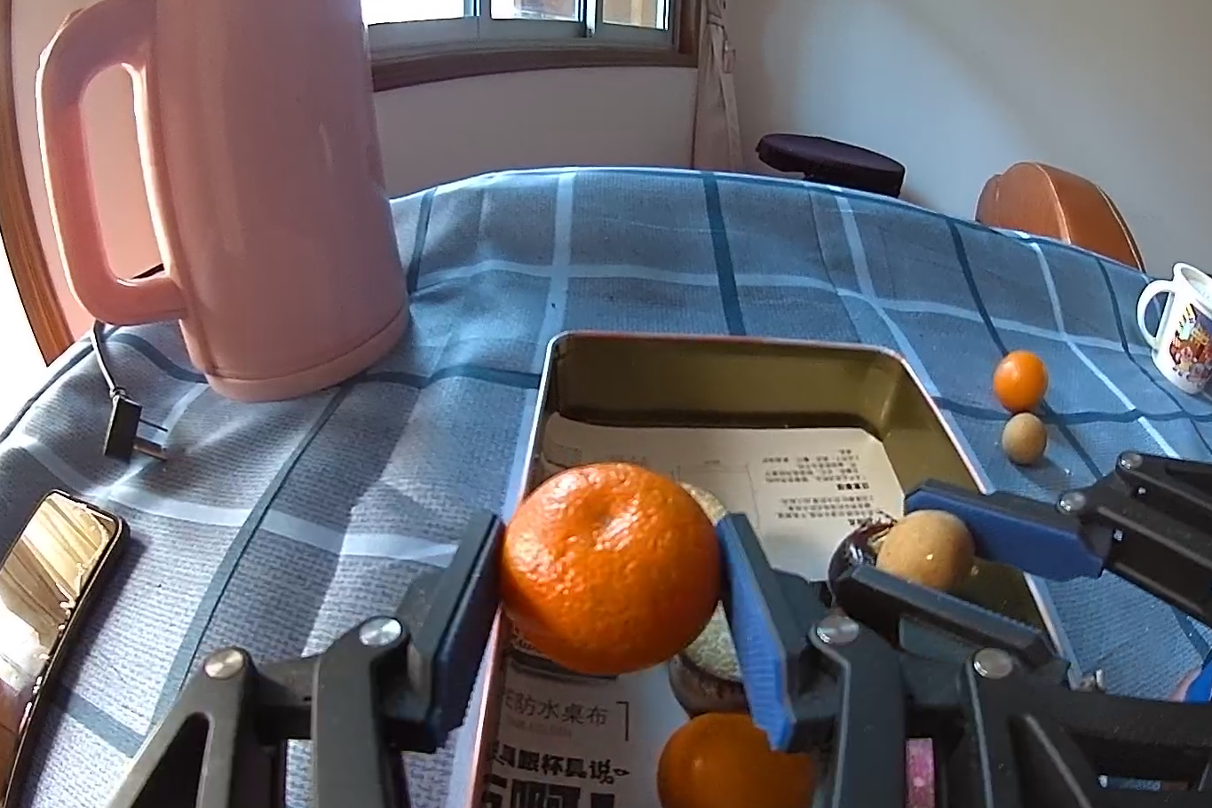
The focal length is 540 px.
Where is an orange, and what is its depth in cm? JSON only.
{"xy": [612, 560], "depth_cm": 9.7}
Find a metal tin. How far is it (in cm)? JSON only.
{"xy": [616, 380], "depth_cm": 22.4}
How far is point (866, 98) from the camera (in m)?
1.960
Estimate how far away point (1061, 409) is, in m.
0.258
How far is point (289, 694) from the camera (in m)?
0.063
